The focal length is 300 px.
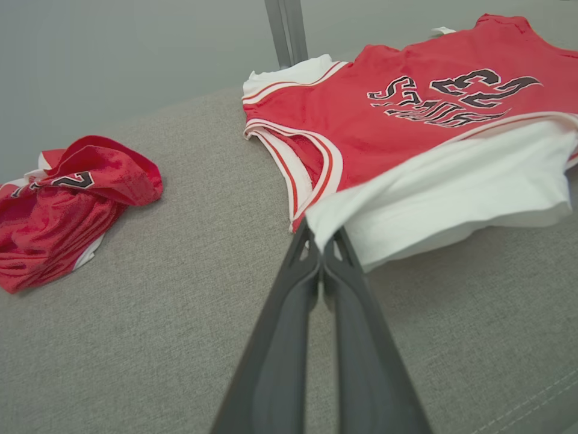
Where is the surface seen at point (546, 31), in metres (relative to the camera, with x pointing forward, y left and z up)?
(0.393, -0.394, 0.285)

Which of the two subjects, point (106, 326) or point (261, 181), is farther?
point (261, 181)

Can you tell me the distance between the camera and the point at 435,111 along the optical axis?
11.62 inches

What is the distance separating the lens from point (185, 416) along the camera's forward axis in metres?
0.192

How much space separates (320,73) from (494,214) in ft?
1.159

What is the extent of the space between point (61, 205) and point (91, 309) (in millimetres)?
87

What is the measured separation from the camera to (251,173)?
299 mm

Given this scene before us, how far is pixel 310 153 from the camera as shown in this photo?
29.3 cm

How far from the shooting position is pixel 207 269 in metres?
0.244

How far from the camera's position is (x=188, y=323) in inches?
8.77

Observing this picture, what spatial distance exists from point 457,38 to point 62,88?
784 millimetres

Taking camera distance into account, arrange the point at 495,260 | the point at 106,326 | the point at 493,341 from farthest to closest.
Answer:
1. the point at 106,326
2. the point at 495,260
3. the point at 493,341

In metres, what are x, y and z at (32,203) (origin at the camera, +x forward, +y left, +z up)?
(0.265, 0.225, 0.012)

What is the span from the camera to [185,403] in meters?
0.196

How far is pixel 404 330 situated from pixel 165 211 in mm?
234

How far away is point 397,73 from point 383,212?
305 millimetres

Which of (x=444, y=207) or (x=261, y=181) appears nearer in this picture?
(x=444, y=207)

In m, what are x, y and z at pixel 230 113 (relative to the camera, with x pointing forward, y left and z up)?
(0.386, 0.075, 0.137)

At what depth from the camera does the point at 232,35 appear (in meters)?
0.676

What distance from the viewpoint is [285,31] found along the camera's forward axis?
70.2 centimetres

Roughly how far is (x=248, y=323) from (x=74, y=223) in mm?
171

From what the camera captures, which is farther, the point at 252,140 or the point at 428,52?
the point at 428,52

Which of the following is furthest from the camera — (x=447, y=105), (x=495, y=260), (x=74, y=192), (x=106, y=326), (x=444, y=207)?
(x=447, y=105)
